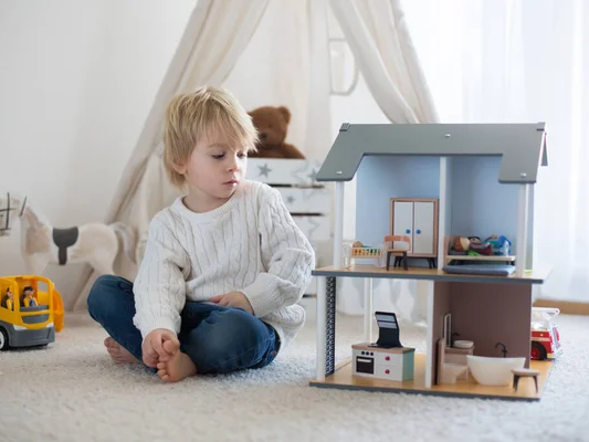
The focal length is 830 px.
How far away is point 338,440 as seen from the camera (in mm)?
1158

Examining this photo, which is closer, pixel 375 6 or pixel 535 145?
pixel 535 145

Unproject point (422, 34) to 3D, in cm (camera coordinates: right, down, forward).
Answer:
(40, -58, 257)

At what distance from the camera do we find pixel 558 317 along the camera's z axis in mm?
2454

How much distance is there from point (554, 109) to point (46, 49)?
63.0 inches

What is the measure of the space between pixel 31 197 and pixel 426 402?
1.69 meters

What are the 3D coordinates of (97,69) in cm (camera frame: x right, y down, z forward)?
(-66, -51, 276)

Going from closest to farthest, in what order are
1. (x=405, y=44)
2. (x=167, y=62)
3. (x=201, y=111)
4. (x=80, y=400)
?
(x=80, y=400) → (x=201, y=111) → (x=405, y=44) → (x=167, y=62)

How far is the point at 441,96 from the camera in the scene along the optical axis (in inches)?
102

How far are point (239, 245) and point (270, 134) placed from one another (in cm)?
77

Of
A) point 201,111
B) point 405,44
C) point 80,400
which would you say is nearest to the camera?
point 80,400

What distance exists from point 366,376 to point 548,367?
400 millimetres

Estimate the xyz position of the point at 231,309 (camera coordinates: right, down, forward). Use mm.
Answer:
(-118, 166, 1540)

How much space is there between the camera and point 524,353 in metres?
1.63

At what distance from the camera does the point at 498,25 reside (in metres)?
2.51

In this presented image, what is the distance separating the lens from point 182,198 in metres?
1.77

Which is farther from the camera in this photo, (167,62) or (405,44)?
(167,62)

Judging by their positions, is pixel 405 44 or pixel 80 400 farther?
pixel 405 44

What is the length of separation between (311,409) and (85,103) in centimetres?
174

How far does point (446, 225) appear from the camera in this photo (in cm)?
157

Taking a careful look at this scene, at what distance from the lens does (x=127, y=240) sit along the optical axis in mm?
2442

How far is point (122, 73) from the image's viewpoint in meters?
2.81

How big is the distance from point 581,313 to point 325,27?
116 centimetres
